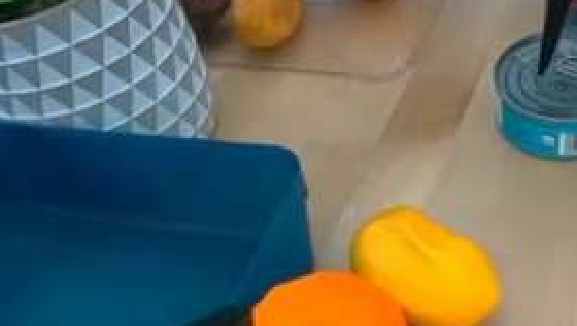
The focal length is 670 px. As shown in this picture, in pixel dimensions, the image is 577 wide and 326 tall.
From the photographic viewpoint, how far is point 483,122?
42.4cm

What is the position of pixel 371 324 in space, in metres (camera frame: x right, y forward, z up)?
(0.036, 0.287, -0.071)

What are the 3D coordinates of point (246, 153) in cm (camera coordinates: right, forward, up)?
(-2.0, 35.6, 0.4)

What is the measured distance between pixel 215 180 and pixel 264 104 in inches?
4.78

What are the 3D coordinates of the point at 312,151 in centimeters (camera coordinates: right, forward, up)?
(1.7, 43.8, 0.7)

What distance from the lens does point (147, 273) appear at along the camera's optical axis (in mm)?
394

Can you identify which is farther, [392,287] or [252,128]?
[252,128]

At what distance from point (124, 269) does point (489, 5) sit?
332mm

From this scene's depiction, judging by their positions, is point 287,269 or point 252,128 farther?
point 252,128

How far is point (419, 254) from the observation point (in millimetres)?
314

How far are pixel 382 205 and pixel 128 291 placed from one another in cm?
14.8

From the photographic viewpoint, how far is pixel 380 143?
0.43m

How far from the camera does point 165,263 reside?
1.298ft

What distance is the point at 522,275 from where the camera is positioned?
33.2 cm

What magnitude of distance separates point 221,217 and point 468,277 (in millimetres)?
151

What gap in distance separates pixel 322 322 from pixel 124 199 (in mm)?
174

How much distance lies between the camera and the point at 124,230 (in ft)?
1.39

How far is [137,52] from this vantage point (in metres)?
0.42

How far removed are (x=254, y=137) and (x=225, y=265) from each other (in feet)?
0.36

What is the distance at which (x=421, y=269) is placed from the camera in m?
0.31
